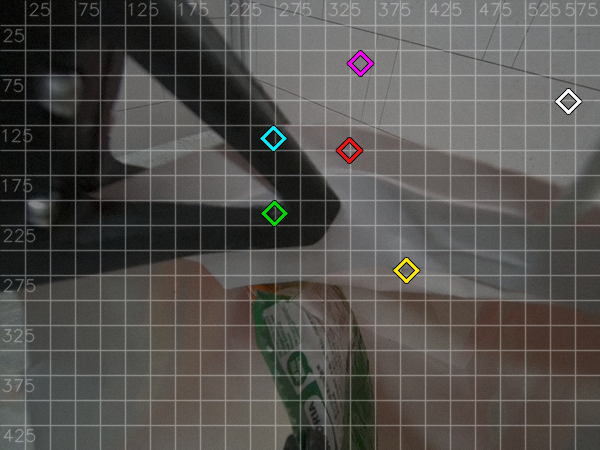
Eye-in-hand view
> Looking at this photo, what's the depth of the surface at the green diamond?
0.083m
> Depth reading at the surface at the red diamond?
0.080m
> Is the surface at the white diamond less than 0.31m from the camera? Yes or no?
no
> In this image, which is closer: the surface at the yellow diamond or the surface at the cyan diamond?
the surface at the cyan diamond
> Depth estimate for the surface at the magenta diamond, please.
0.564m
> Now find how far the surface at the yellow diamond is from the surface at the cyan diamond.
0.057m
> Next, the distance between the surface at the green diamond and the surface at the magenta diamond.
0.550m
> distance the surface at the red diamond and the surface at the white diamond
0.455m
